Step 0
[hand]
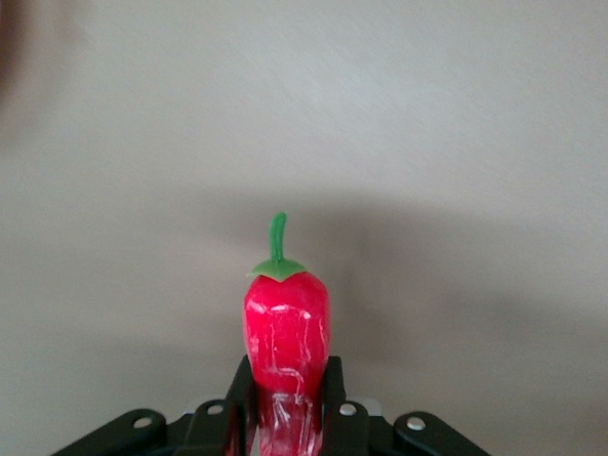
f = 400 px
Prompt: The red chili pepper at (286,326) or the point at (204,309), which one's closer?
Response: the red chili pepper at (286,326)

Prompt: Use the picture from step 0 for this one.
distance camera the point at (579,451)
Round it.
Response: roughly 24 cm

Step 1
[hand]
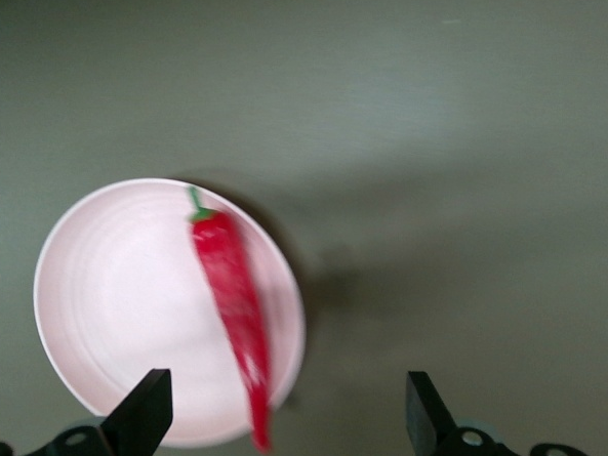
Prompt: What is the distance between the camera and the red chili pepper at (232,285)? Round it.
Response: roughly 26 cm

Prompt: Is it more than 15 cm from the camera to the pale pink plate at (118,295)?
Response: yes

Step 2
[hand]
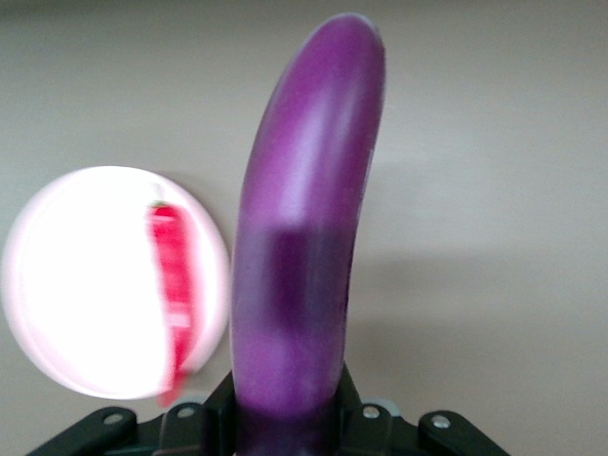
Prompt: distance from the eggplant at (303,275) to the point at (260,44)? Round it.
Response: roughly 29 cm

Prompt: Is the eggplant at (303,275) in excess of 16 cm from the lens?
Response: no

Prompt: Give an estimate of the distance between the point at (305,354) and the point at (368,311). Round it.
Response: roughly 23 cm

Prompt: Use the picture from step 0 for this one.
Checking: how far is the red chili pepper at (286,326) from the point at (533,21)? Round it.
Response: roughly 20 cm

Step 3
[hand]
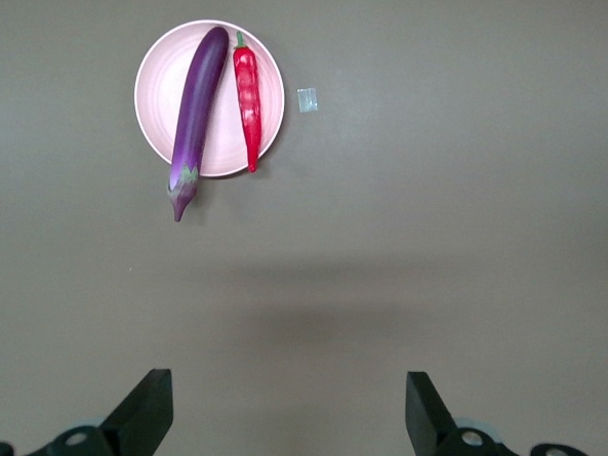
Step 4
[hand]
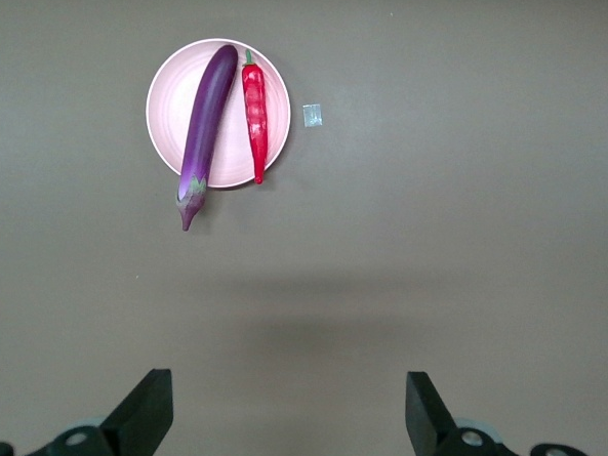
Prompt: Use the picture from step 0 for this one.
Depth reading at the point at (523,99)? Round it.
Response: roughly 21 cm

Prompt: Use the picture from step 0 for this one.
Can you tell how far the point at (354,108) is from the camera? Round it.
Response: roughly 22 cm

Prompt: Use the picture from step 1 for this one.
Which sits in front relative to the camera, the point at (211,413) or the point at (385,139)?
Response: the point at (385,139)

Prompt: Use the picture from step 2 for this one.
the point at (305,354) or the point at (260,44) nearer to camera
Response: the point at (305,354)

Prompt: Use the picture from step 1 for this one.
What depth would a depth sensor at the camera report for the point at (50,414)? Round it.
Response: roughly 34 cm

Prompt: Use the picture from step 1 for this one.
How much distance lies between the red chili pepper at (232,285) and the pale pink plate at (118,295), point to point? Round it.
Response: roughly 10 cm

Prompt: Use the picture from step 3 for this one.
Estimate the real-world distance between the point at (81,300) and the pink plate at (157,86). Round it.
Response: roughly 33 cm

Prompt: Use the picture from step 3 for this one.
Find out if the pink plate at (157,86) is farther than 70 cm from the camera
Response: no

